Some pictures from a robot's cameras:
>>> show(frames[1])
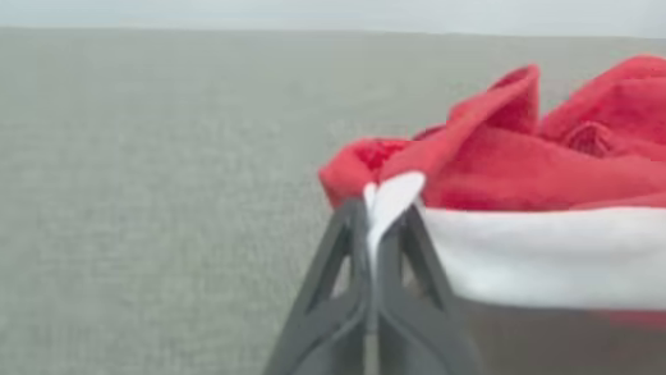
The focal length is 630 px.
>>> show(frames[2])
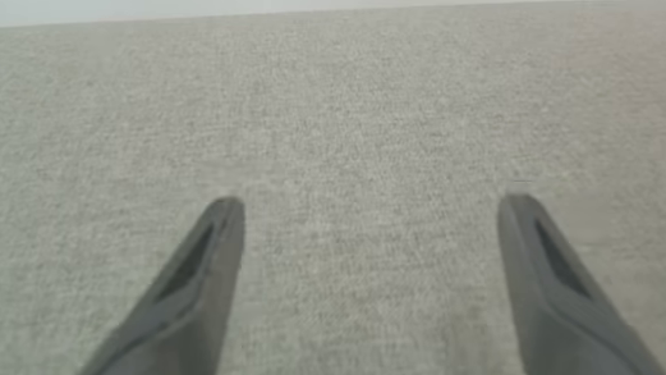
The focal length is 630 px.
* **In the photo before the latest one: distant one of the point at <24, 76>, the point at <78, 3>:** The point at <78, 3>.
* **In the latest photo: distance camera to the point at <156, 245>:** 0.154 metres.
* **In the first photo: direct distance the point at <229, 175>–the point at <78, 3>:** 0.382 metres.
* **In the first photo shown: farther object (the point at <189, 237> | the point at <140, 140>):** The point at <140, 140>.
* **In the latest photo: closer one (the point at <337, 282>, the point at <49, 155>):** The point at <337, 282>.
